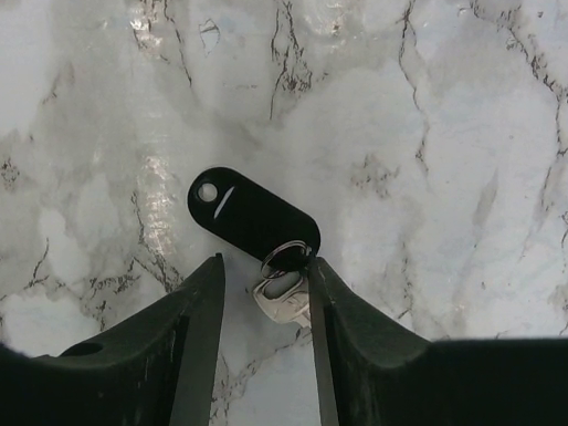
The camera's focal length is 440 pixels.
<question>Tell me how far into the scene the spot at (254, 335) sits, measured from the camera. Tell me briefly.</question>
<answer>I'd estimate 16.3 cm.</answer>
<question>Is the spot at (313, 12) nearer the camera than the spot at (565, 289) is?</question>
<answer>Yes</answer>
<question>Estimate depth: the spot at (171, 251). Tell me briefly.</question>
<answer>The spot at (171, 251) sits about 15.2 cm away.</answer>
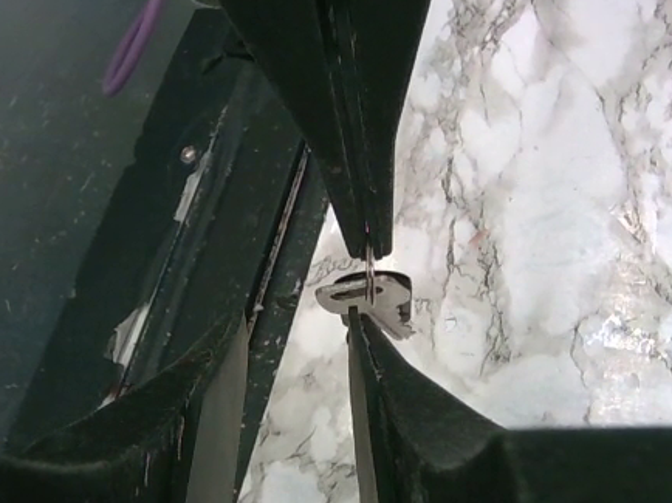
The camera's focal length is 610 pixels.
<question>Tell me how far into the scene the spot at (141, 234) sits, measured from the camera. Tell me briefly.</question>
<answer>I'd estimate 39.2 cm.</answer>
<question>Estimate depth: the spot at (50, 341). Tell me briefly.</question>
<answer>The spot at (50, 341) sits about 37.4 cm away.</answer>
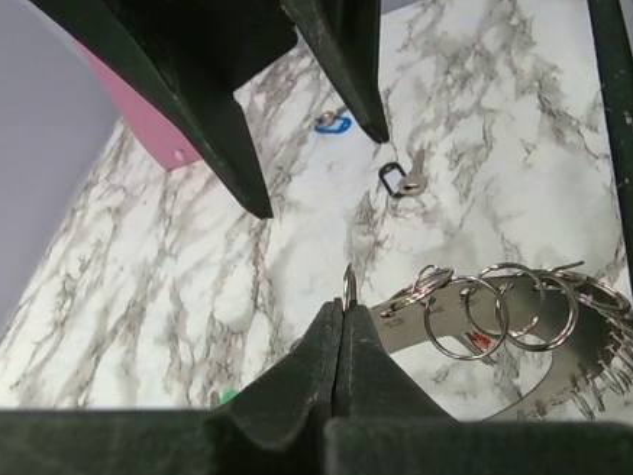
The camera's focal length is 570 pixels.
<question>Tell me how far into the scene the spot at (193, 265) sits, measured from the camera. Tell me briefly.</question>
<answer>I'd estimate 59.5 cm.</answer>
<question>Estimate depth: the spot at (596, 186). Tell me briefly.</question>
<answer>The spot at (596, 186) sits about 38.9 cm away.</answer>
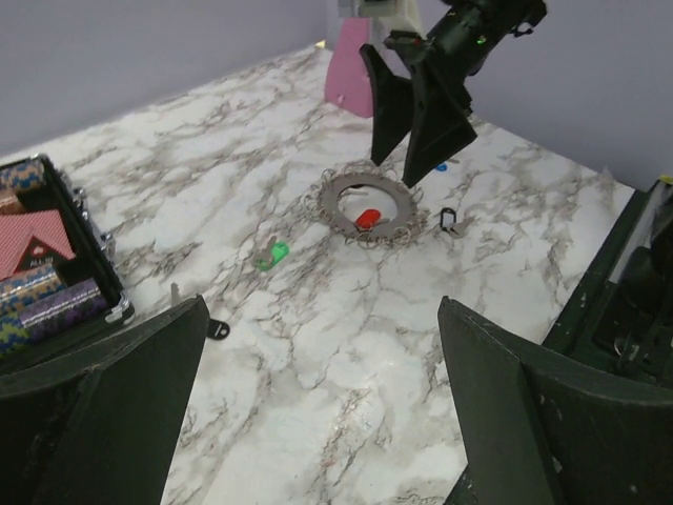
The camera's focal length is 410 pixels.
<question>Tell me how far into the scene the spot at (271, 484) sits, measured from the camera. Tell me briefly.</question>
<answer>I'd estimate 33.7 cm.</answer>
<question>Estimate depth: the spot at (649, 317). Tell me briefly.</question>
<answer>The spot at (649, 317) sits about 46.8 cm away.</answer>
